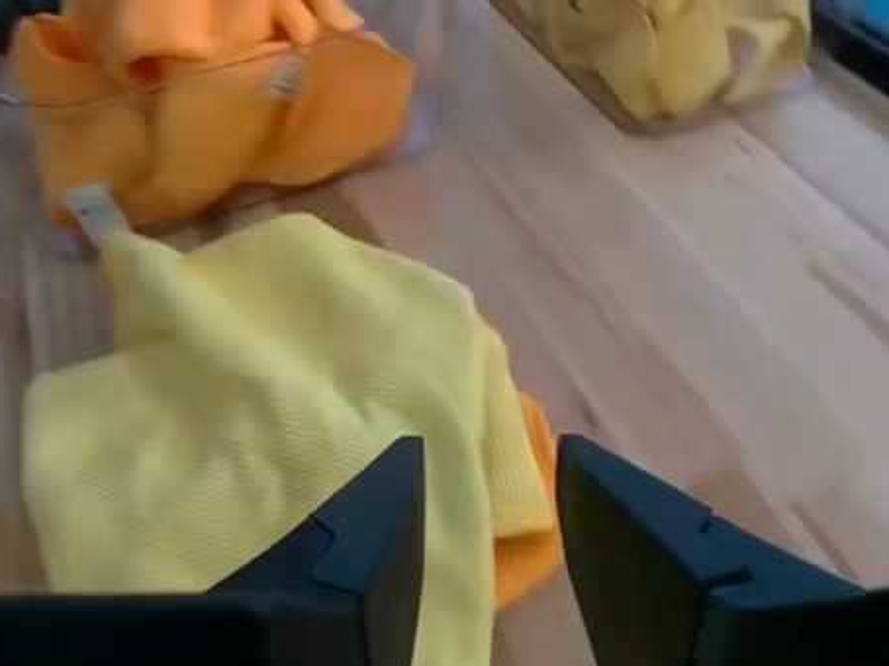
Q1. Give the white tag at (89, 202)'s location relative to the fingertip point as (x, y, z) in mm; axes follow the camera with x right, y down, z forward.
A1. (-185, -94, 203)

